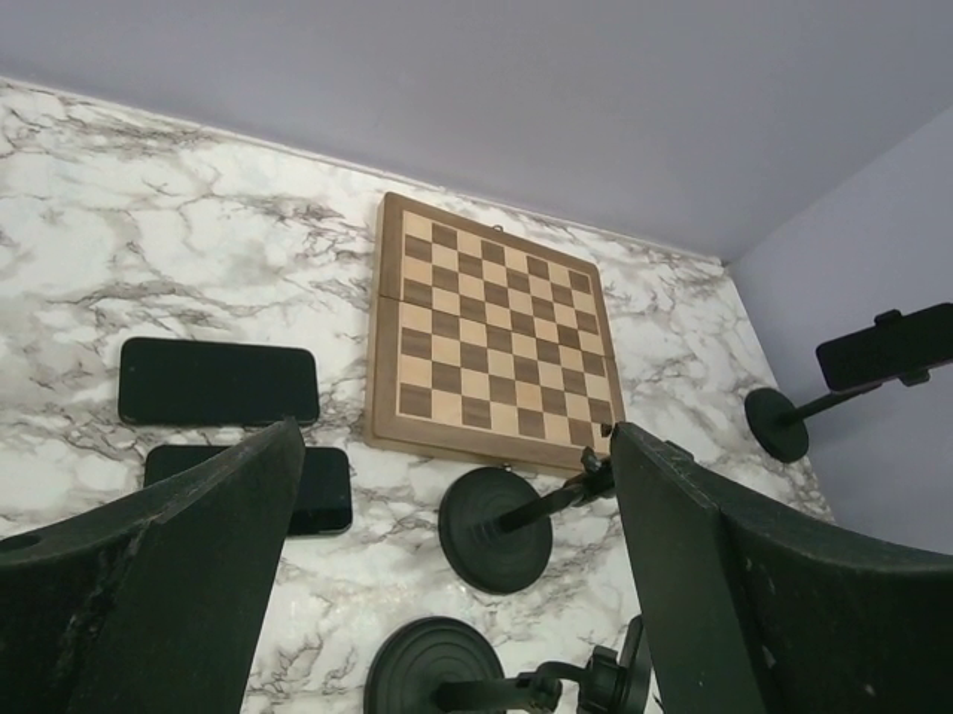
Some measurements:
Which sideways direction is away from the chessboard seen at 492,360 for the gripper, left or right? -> Left.
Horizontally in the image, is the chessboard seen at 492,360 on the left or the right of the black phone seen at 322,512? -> Right.
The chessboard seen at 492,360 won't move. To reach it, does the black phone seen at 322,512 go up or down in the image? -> Up.
